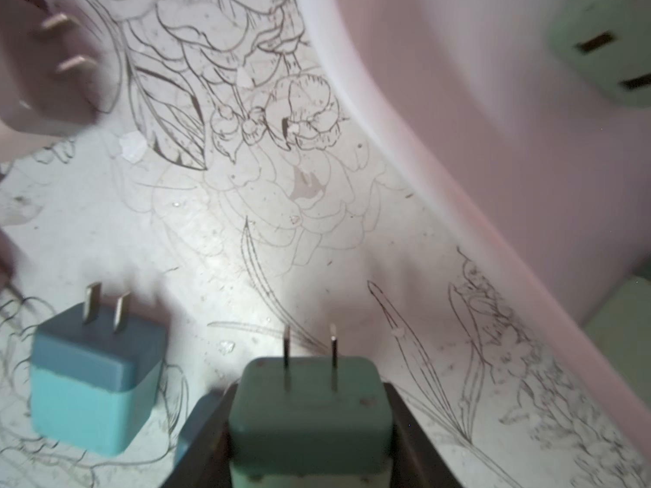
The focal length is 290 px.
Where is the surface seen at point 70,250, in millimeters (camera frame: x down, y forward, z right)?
(2, 123, -112)

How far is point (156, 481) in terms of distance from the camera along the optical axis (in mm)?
147

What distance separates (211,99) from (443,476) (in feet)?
0.421

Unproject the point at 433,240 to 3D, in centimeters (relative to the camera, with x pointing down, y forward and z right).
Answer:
(-0.2, 11.9, 4.3)

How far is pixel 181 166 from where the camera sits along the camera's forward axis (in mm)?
115

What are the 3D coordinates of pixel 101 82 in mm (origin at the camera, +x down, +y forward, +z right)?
(-60, 109, -89)

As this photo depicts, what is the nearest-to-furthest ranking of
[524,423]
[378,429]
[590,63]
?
1. [378,429]
2. [590,63]
3. [524,423]

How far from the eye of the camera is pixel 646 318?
0.331ft

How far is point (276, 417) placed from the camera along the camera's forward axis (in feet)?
0.243

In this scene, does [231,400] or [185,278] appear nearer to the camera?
[231,400]

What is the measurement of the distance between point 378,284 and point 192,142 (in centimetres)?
9.3

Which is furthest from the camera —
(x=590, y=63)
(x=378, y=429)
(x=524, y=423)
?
(x=524, y=423)

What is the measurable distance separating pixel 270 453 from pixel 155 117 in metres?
0.116

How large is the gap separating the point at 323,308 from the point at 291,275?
0.063 feet

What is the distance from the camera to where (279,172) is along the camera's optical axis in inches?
4.52

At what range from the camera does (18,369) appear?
136 millimetres

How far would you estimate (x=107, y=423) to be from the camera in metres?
0.108

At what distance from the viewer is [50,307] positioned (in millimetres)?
129

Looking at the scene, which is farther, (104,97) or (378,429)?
(104,97)

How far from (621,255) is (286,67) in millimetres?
143

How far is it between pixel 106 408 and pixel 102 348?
0.071 feet

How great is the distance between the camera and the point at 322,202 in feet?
0.383
